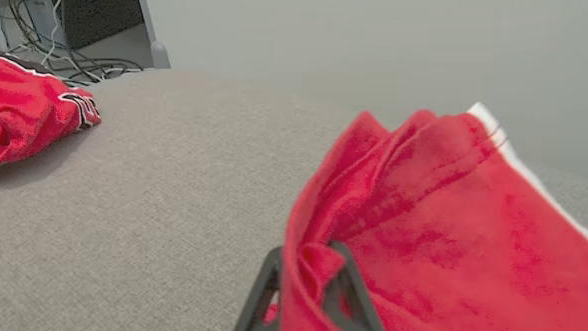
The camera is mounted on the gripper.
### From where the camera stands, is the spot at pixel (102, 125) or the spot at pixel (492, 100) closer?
The spot at pixel (102, 125).

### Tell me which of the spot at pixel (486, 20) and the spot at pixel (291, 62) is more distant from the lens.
The spot at pixel (291, 62).

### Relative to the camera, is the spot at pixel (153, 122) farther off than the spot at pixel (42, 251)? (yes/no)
Yes.

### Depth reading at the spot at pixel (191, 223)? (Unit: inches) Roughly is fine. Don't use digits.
Twelve inches.

